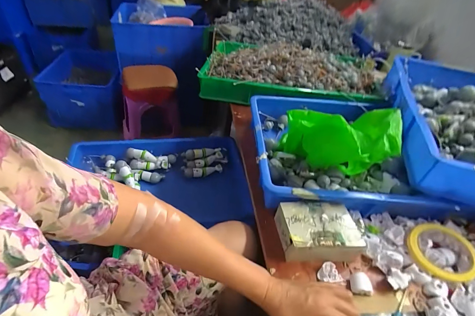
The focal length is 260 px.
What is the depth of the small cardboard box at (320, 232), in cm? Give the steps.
Edges: (277, 231), (362, 232)
Physical size ≈ 15.1 cm
Apparent size = sqrt((362 - 277)^2 + (232 - 231)^2) = 85 px
Distance from the camera = focal length * physical size / apparent size = 260 * 15.1 / 85 = 46.2 cm
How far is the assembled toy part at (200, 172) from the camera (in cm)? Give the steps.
Edges: (184, 173), (222, 170)
Physical size ≈ 13.3 cm
Apparent size = sqrt((222 - 184)^2 + (173 - 170)^2) = 38 px
Distance from the camera = focal length * physical size / apparent size = 260 * 13.3 / 38 = 91.0 cm
